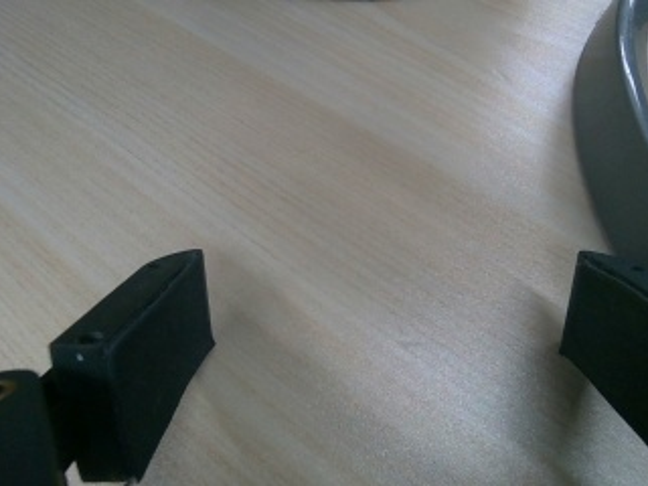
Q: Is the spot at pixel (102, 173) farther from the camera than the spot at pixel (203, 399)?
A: yes
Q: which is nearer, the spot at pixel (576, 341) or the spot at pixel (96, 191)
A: spot at pixel (576, 341)
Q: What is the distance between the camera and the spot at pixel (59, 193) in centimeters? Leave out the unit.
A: 12.6
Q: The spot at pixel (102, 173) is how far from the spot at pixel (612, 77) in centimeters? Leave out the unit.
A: 13.6
